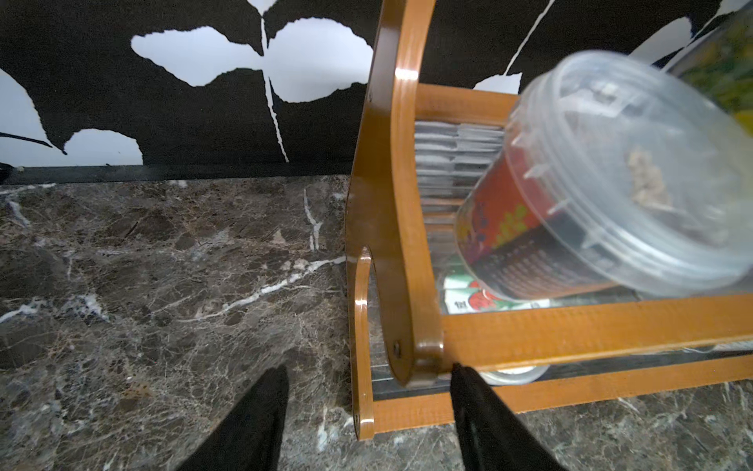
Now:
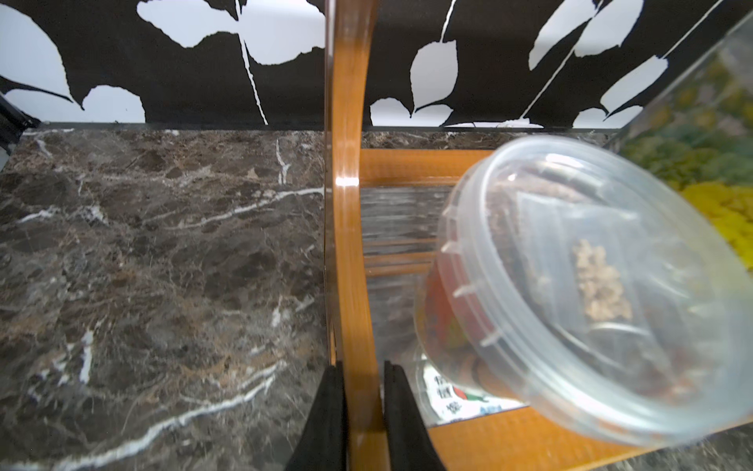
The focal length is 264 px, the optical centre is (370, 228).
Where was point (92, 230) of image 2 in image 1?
[89, 330]
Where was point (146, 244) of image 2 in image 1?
[158, 345]
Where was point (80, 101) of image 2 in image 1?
[61, 146]
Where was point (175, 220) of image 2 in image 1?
[192, 309]
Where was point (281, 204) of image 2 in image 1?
[315, 278]
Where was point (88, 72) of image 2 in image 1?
[70, 115]
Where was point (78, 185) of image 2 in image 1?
[67, 265]
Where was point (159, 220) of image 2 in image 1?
[172, 310]
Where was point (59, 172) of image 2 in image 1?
[41, 247]
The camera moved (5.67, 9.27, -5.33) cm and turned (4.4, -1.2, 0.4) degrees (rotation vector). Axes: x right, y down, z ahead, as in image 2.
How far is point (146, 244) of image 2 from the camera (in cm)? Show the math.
Same point in image 1: (158, 345)
Lens distortion: small
Corrected for the turn = (158, 345) rotated by (-4.4, 1.2, -0.4) degrees = (160, 369)
Disparity in y = 369 - 244 = 125 px
Pixels from centre = 369 - 228 = 141 px
Depth = (focal length × move down - pixels from centre × move ahead) / disparity = (264 × 9.27 - 141 × (-5.33)) / 125 = (2447.28 - (-751.53)) / 125 = 3198.81 / 125 = 25.6 cm
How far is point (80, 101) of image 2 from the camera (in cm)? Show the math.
Same point in image 1: (61, 146)
Lens distortion: small, but non-square pixels can throw off triangulation
Depth ≈ 32.1 cm
